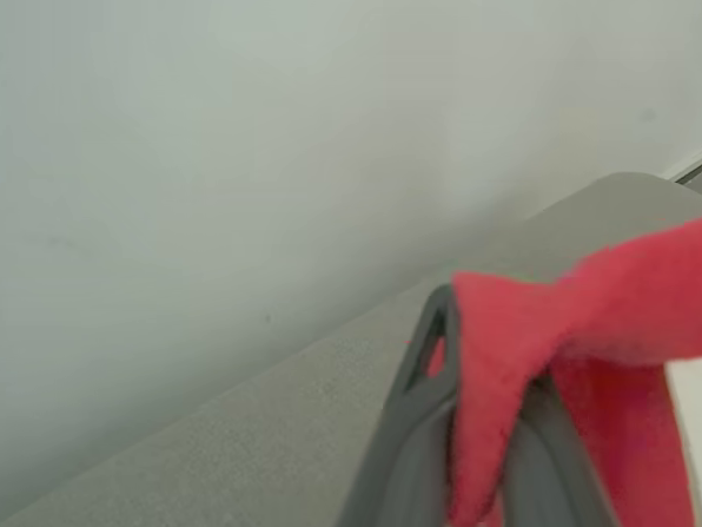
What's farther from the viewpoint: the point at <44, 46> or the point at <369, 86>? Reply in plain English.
The point at <369, 86>, it's more distant.

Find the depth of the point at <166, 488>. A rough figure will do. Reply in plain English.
42 centimeters, roughly.

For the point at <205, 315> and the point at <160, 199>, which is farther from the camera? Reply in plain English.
Looks like the point at <205, 315>.

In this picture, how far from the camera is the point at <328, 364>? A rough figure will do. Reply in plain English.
I'd estimate 49 centimeters.

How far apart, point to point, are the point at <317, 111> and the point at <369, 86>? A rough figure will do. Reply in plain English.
It's about 5 centimeters.

